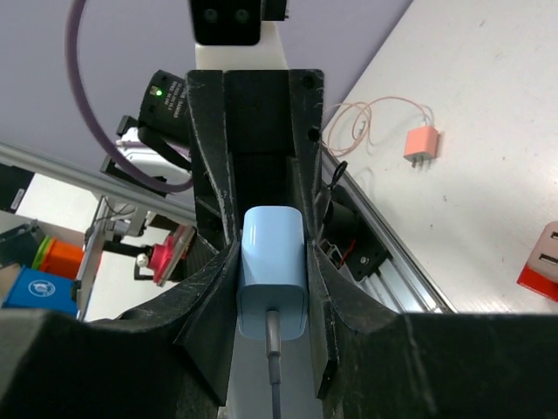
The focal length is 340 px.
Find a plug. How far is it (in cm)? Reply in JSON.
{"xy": [421, 147], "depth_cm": 49.6}
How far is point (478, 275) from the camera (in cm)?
38.7
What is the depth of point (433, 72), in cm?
56.2
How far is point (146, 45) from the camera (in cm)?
61.4
